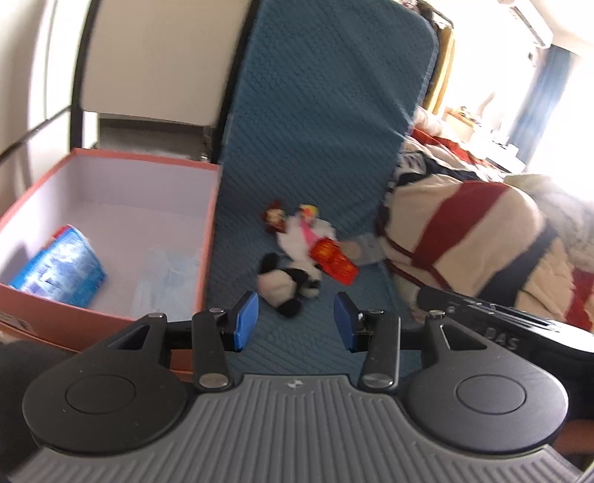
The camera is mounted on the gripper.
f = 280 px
**Question:** What's the camera depth reading for the point at x=498, y=359? (Unit: m) A rough figure will do.
**Answer:** It's roughly 0.06 meters from the lens.

**Question:** Given the point at x=406, y=271 and the point at x=271, y=282, return the one closer to the camera.
**Answer:** The point at x=271, y=282 is closer.

**Question:** Along the viewing direction, how far away is the point at x=467, y=272? (Unit: m) A rough figure will do.
**Answer:** It's about 0.38 meters away.

**Question:** how far away is the point at x=454, y=61 from the camera in this shot
(Unit: m) A rough figure will do.
**Answer:** Somewhere near 1.49 meters.

**Question:** Along the viewing direction, how far away is the point at x=296, y=137? (Unit: m) A rough figure will do.
**Answer:** 0.49 meters.

**Question:** Checking: how far is the point at x=317, y=202 from my camera right now? (Unit: m) A rough figure will do.
**Answer:** 0.58 meters or so.

